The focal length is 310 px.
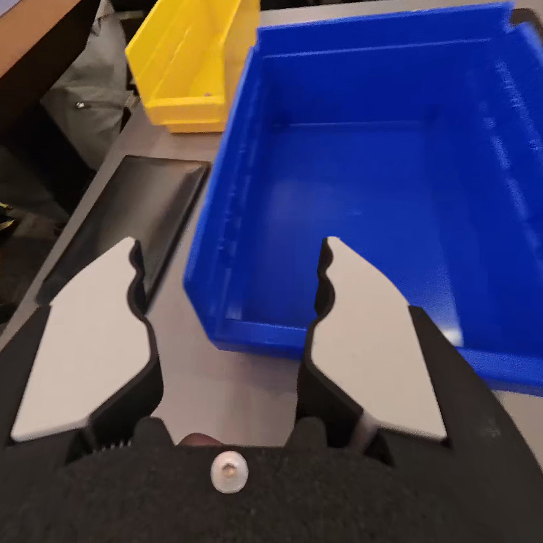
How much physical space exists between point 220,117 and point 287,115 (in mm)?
80

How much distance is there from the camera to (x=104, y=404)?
2.36 inches

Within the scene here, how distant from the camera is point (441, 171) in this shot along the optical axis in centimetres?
31.5

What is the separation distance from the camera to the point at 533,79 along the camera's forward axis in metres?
0.230

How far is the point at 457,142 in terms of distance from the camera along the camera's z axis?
0.310 m

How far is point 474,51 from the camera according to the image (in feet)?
0.947

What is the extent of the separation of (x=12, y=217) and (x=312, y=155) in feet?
5.096

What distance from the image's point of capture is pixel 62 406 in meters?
0.058

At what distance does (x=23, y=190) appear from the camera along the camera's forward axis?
901 mm

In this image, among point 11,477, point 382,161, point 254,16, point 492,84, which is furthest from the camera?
point 254,16

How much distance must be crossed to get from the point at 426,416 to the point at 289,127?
36.3 cm

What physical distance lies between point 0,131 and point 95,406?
14.68 inches

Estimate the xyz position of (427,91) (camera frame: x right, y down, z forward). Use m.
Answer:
(0.154, -0.183, 0.324)

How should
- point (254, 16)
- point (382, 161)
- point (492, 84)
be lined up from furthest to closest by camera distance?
1. point (254, 16)
2. point (382, 161)
3. point (492, 84)

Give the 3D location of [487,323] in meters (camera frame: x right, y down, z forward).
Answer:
(0.152, 0.036, 0.244)

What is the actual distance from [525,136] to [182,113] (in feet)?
1.011

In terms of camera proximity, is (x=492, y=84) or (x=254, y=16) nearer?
(x=492, y=84)

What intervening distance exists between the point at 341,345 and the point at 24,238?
1.668 m

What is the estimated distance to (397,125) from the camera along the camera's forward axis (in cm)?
35.3

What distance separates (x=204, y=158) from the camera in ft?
1.153

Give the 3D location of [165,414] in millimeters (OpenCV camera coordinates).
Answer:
(-81, 105, 222)

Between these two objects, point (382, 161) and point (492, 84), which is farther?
point (382, 161)
